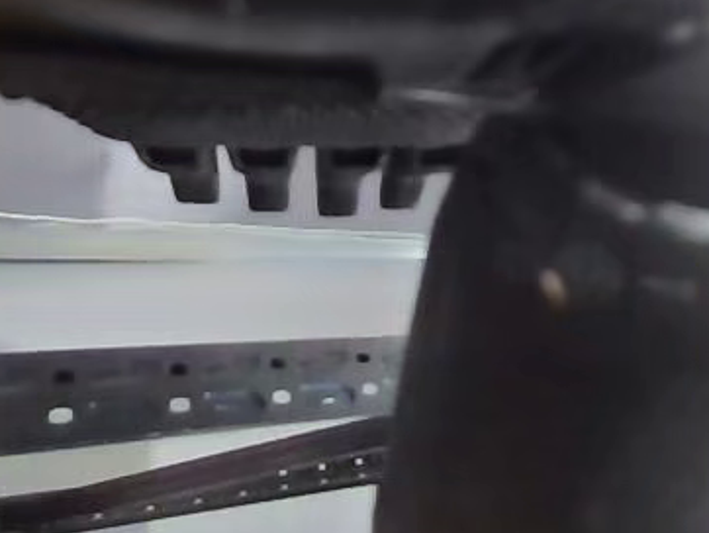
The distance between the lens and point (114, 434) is 299 mm.
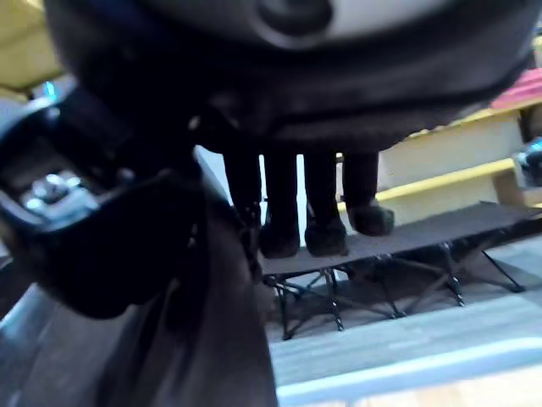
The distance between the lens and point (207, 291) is 72 mm.
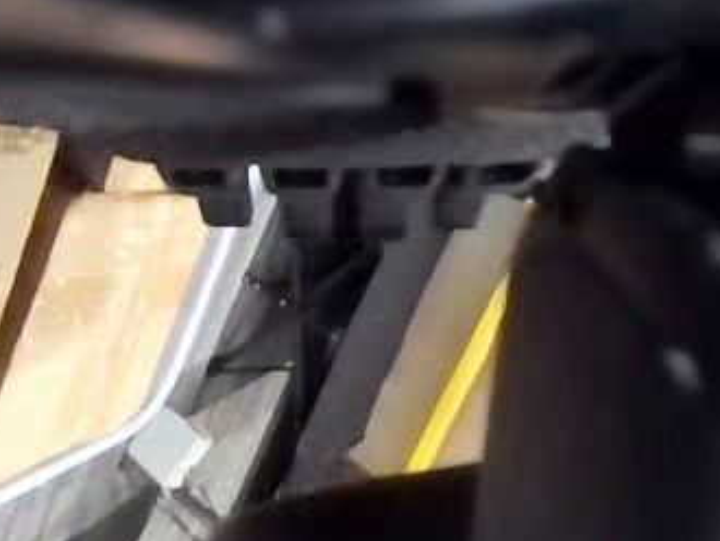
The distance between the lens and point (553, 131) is 68 mm.
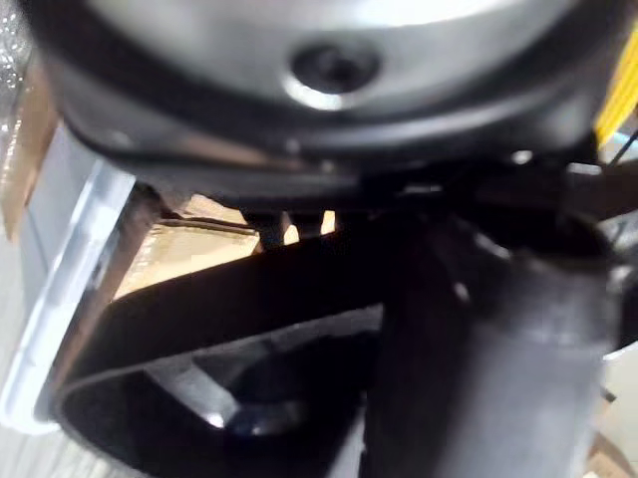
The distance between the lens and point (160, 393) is 141 mm.
